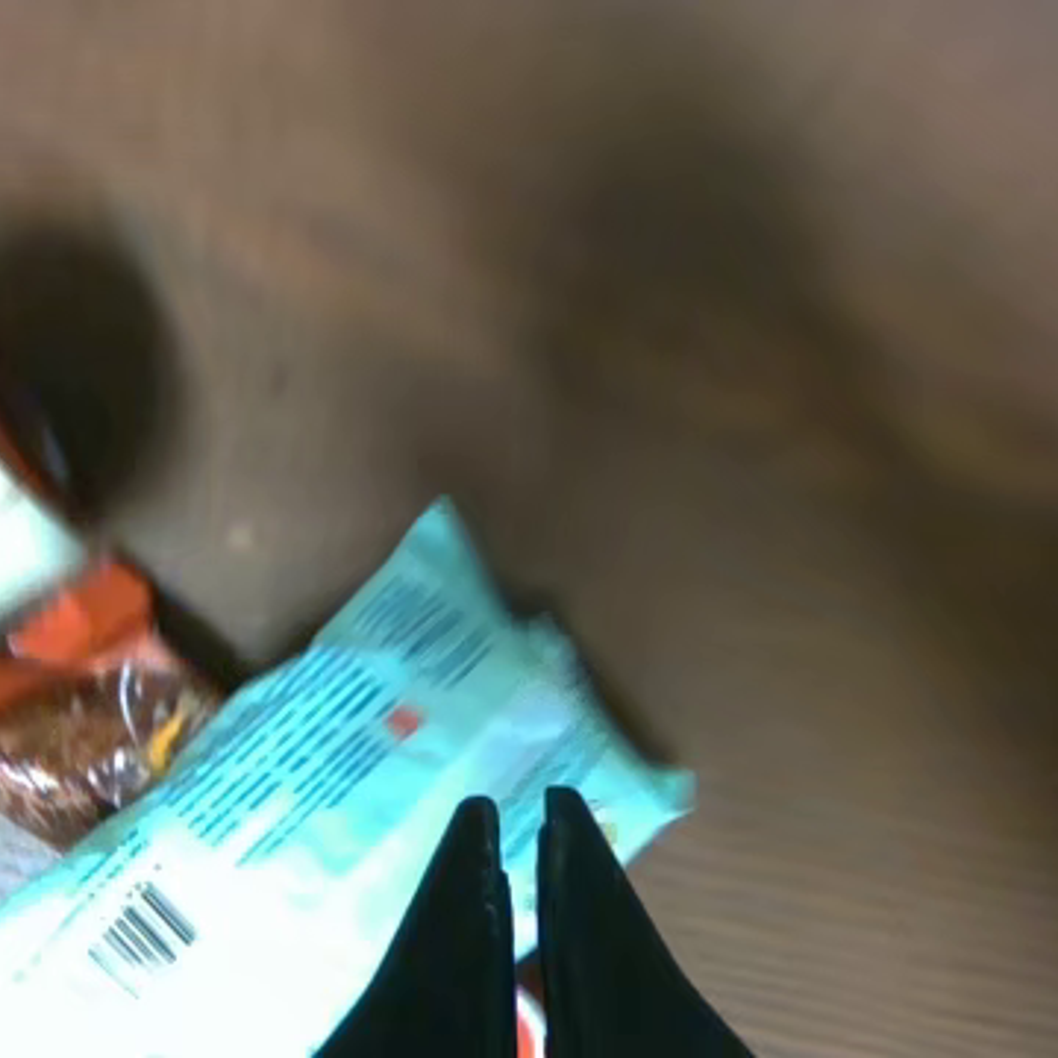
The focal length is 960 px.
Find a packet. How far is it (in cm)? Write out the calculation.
Pixel: (57, 724)
Edges: (6, 644), (118, 810)
Size in the image = √((118 − 6)² + (810 − 644)²) = 200 px
Physical size ≈ 3.8 cm
Distance from the camera = focal length × physical size ÷ size in the image = 960 × 3.8 ÷ 200 = 18.2 cm
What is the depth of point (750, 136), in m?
0.232
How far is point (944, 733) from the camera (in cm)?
22.8
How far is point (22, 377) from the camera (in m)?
0.196
